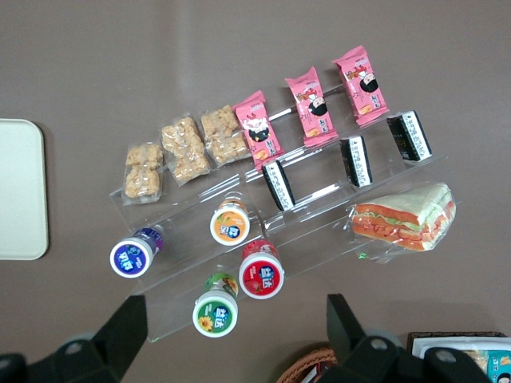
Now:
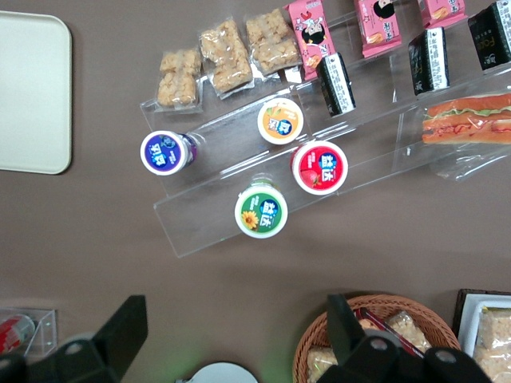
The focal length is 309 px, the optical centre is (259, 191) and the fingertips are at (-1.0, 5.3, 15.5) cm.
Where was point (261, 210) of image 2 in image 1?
[215, 314]
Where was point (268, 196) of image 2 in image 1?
[219, 303]
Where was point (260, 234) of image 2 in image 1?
[216, 334]
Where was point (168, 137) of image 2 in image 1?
[133, 246]
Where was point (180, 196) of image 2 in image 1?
[148, 290]
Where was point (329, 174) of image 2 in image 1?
[268, 282]
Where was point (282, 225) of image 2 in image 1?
[234, 324]
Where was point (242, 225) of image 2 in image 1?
[199, 328]
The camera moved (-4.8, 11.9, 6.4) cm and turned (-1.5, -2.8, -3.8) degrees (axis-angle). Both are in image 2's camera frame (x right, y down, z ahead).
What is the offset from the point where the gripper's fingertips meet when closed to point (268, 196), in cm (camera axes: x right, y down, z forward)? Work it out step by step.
Same point in image 1: (219, 303)
Lens distortion: small
With the camera's turn undone = (219, 303) rotated by (1.5, 2.8, 3.8) degrees = (228, 291)
Shift in y = 291 - 196 = 95 px
Pixels from centre = 291 - 191 = 100 px
Depth = (focal length · move down - pixels from centre · move ahead) / shift = (309 · 11.9 - 100 · 6.4) / 95 = (3677.1 - 640) / 95 = 3037.1 / 95 = 32.0 cm
Right of the camera = (x - centre x) · depth / focal length = (268 - 259) · 32.0 / 309 = 0.9 cm
Down from the camera = (y - centre y) · depth / focal length = (196 - 191) · 32.0 / 309 = 0.5 cm
Offset = (right, down, depth) - fingertips = (0.9, 0.5, 32.0) - (-1.0, 5.3, 15.5) = (1.9, -4.8, 16.5) cm
Between the fingers? no
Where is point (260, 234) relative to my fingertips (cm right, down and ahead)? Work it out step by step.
Same point in image 1: (216, 334)
Lens distortion: small
With the camera's turn undone = (216, 334) rotated by (1.5, 2.8, 3.8) degrees = (223, 321)
Shift in y = 321 - 234 = 87 px
Pixels from centre = 321 - 191 = 130 px
Depth = (focal length · move down - pixels from centre · move ahead) / shift = (309 · 11.9 - 130 · 6.4) / 87 = (3677.1 - 832) / 87 = 2845.1 / 87 = 32.7 cm
Right of the camera = (x - centre x) · depth / focal length = (260 - 259) · 32.7 / 309 = 0.1 cm
Down from the camera = (y - centre y) · depth / focal length = (234 - 191) · 32.7 / 309 = 4.6 cm
Offset = (right, down, depth) - fingertips = (0.1, 4.6, 32.7) - (-1.0, 5.3, 15.5) = (1.1, -0.7, 17.2) cm
Between the fingers? no
